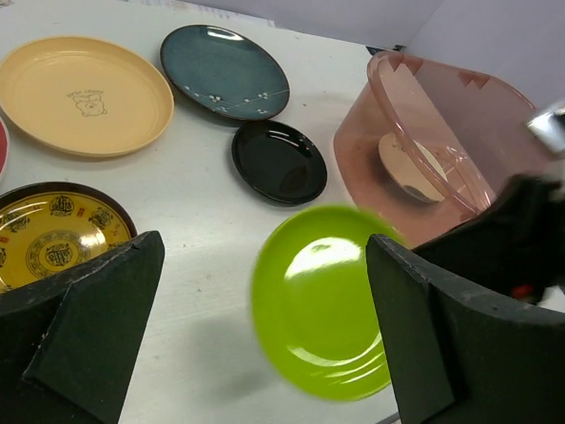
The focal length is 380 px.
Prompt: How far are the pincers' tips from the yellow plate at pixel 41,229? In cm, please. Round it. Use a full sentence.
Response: The gap between the jaw tips and the yellow plate at pixel 41,229 is about 32 cm.

